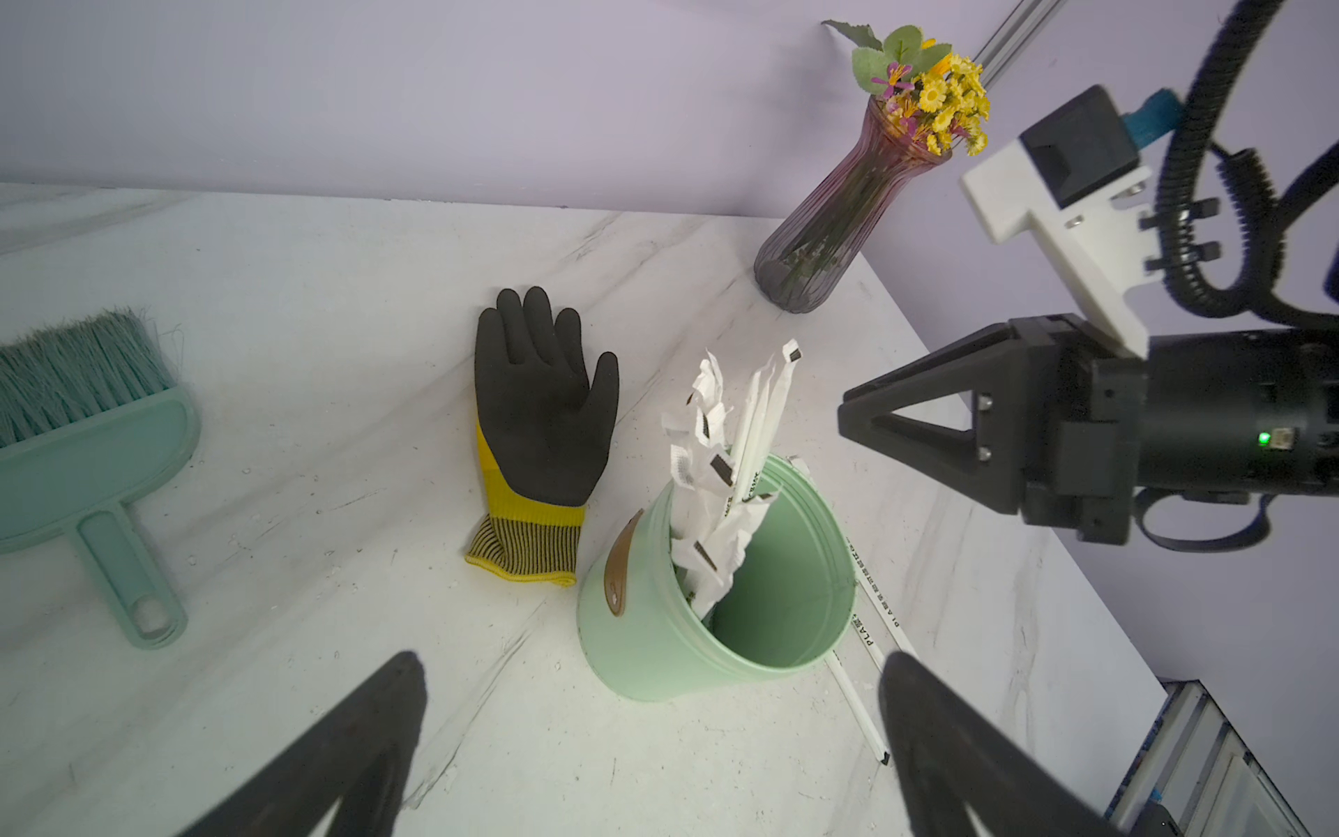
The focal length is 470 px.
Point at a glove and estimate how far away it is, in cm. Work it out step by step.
Position in the image: (546, 416)
Endpoints: (537, 580), (549, 306)
Size in pixels = √((549 − 537)² + (580 − 306)²) = 274 px
True size ≈ 22.0 cm
Depth = focal length × true size ÷ size in pixels = 470 × 22.0 ÷ 274 = 37.7 cm
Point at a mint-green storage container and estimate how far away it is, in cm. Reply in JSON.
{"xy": [783, 614], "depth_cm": 27.0}
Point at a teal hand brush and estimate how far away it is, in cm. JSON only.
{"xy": [123, 399], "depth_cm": 27.8}
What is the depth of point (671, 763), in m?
0.31
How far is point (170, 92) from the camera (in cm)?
33.5
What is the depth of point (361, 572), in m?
0.29
